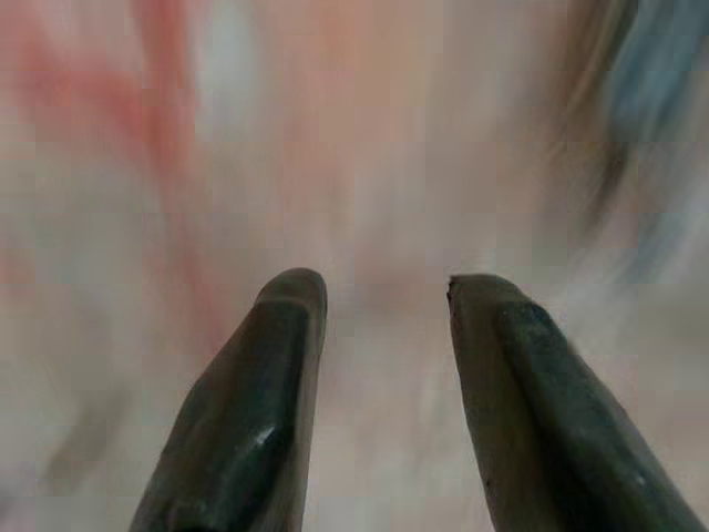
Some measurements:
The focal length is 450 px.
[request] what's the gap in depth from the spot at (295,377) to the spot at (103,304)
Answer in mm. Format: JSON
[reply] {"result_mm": 105}
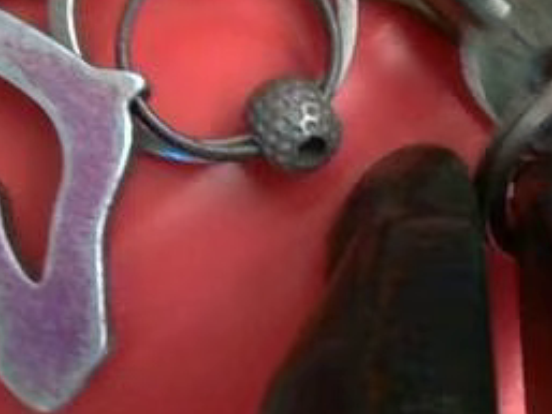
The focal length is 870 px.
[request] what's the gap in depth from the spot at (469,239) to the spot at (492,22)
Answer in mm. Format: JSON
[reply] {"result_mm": 32}
